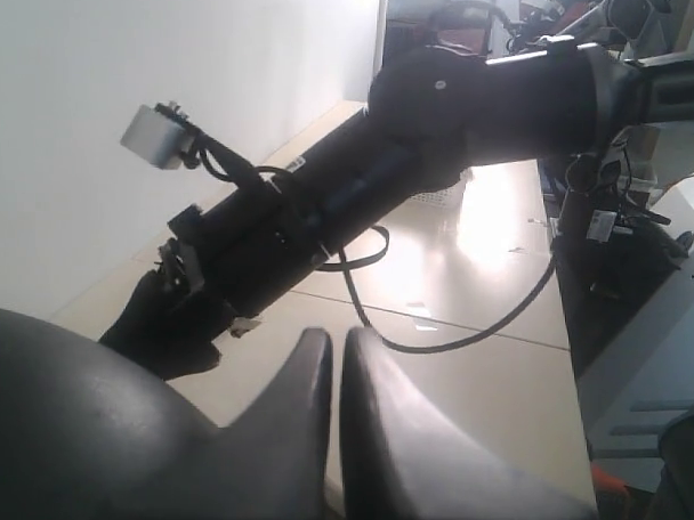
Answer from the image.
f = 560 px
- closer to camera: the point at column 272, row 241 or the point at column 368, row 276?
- the point at column 272, row 241
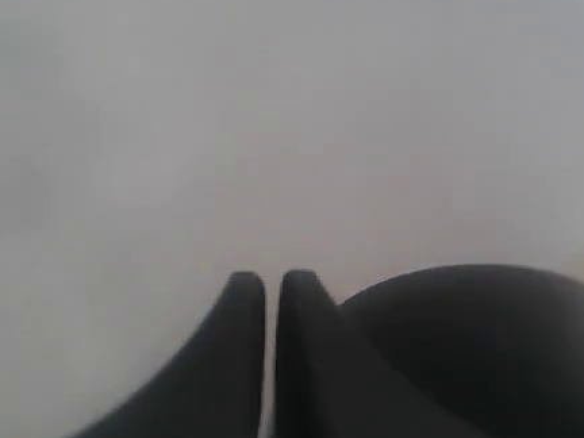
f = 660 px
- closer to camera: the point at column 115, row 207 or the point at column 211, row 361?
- the point at column 211, row 361
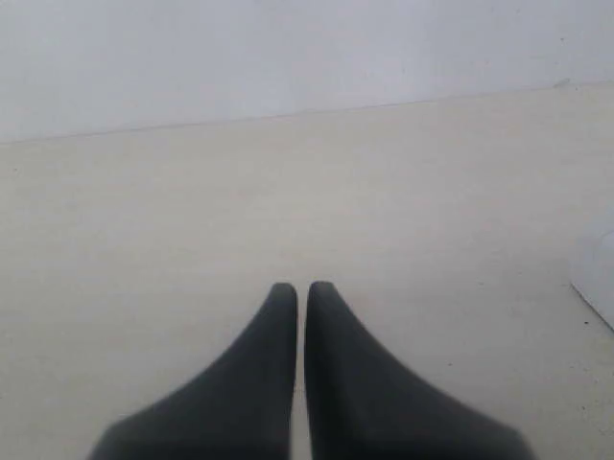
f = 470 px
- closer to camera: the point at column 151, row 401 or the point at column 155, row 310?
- the point at column 151, row 401
